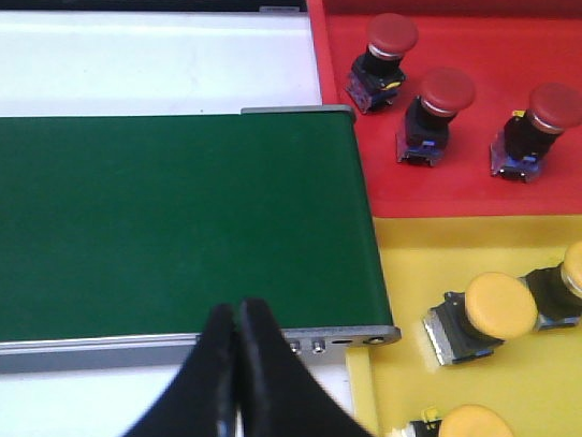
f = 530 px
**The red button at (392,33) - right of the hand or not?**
yes

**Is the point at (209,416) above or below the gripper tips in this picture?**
below

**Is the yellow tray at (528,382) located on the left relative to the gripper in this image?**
no

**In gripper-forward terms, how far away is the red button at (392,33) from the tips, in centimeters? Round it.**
31 cm

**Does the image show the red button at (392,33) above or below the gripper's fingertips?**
above

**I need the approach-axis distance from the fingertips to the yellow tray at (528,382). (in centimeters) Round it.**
18 cm

